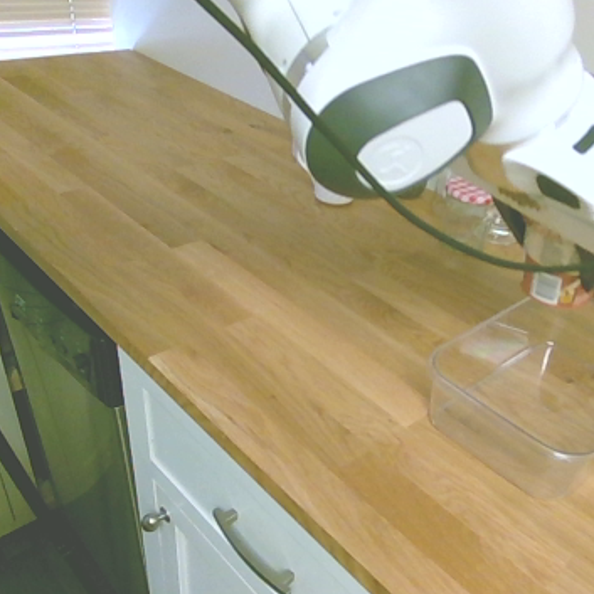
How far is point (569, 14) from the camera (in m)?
0.362
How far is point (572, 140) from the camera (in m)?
0.412
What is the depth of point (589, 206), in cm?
40.9
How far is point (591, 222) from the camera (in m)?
0.456
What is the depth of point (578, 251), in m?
0.528
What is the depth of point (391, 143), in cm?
36.6
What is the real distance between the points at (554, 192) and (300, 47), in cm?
18.3
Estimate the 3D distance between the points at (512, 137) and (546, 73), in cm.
4.3
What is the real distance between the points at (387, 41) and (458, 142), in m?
0.068
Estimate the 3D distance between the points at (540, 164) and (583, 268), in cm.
15.8
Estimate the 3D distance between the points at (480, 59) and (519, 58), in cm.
2.4
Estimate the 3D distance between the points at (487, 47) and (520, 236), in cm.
26.4
